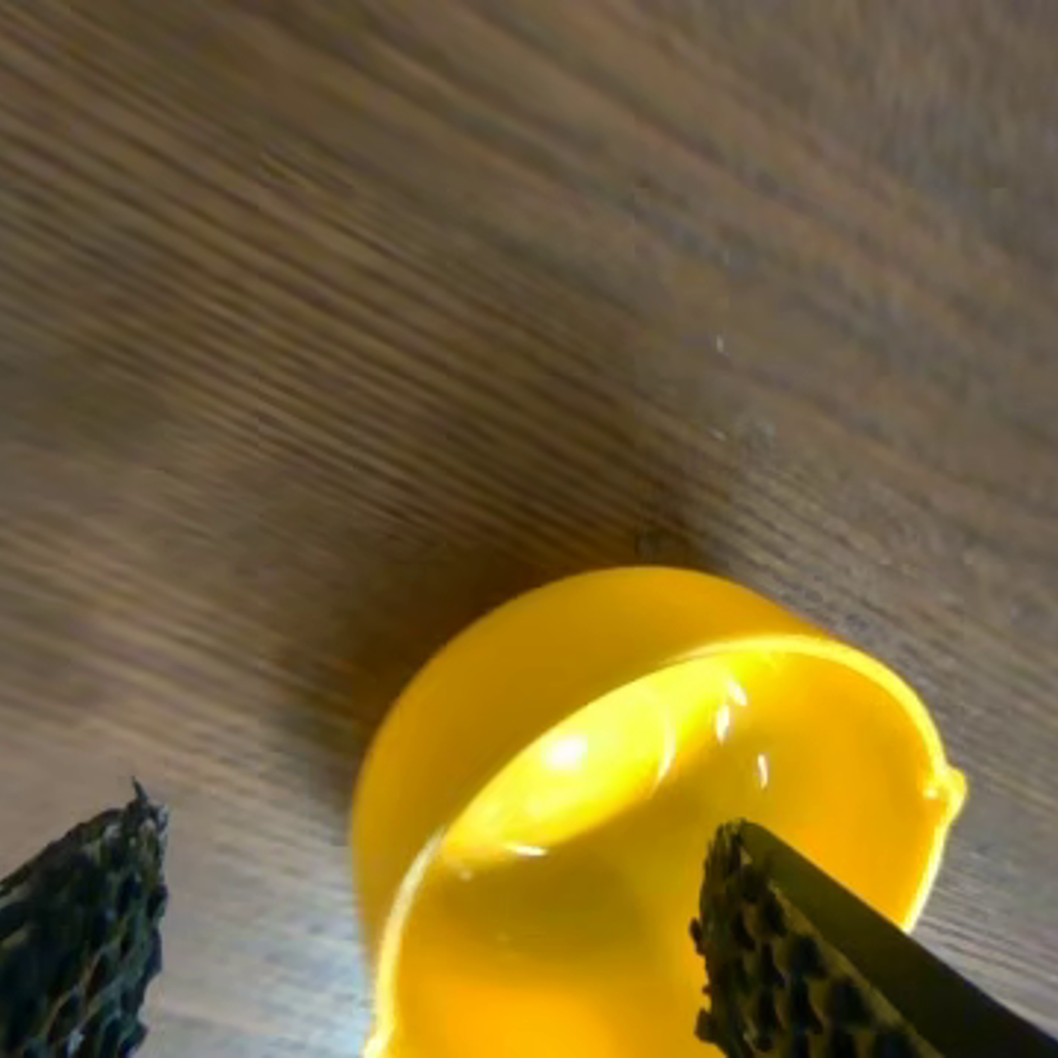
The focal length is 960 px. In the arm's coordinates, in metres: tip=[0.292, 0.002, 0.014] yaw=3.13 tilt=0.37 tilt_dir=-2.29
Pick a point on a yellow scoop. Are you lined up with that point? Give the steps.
Yellow scoop: pixel (553, 794)
Where the gripper would land: (388, 761)
Error right in the image ≈ 0.021 m
Error up in the image ≈ -0.006 m
Image right, in the arm's axes = (cos(yaw), sin(yaw)) = (cos(3.13), sin(3.13)) = (-1.000, 0.012)
Image up, in the arm's axes = (-sin(yaw), cos(yaw)) = (-0.012, -1.000)
Move = error right * image right + error up * image up = 0.021 * (-1.000, 0.012) + (-0.006) * (-0.012, -1.000) = (-0.021, 0.006) m
Goal = tip + move = (0.292, 0.002) + (-0.021, 0.006) = (0.271, 0.008) m
Distance to move = sqrt((-0.021)^2 + 0.006^2) = 0.022 m
Lined up (within 0.02 m)? 0.022 >= 0.02, so no
